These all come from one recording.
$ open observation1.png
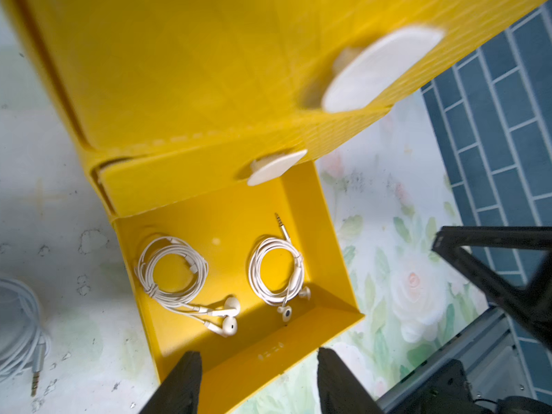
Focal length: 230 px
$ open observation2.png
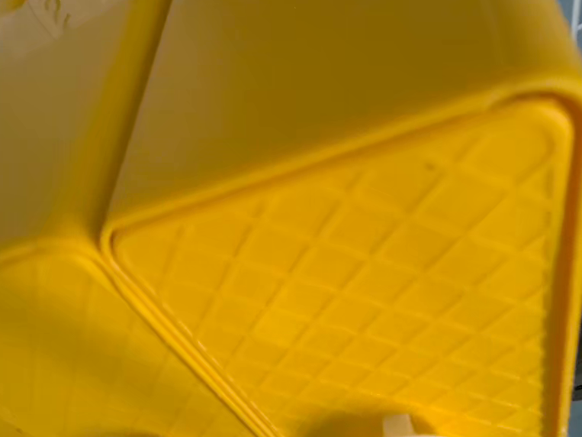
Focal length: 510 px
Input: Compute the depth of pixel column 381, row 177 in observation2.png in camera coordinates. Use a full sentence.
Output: Looking through the camera, pixel column 381, row 177 in observation2.png is about 7.4 cm away.
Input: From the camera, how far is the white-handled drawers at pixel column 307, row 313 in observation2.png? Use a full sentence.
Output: The range from the camera to the white-handled drawers at pixel column 307, row 313 in observation2.png is 9.4 cm.
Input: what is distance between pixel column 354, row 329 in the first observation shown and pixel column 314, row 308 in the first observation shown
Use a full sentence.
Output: The segment joining pixel column 354, row 329 in the first observation shown and pixel column 314, row 308 in the first observation shown has a length of 7.5 cm.
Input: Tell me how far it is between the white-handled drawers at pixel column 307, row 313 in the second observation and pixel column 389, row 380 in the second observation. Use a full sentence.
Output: The direct distance between the white-handled drawers at pixel column 307, row 313 in the second observation and pixel column 389, row 380 in the second observation works out to 2.9 cm.
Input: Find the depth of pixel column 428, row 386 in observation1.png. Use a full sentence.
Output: The distance from the camera to pixel column 428, row 386 in observation1.png is 32.9 cm.
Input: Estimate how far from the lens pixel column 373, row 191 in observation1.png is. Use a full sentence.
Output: Seen from the camera, pixel column 373, row 191 in observation1.png lies at a depth of 38.0 cm.
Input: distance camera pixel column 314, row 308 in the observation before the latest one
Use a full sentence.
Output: From the lens, pixel column 314, row 308 in the observation before the latest one is about 26.6 cm away.
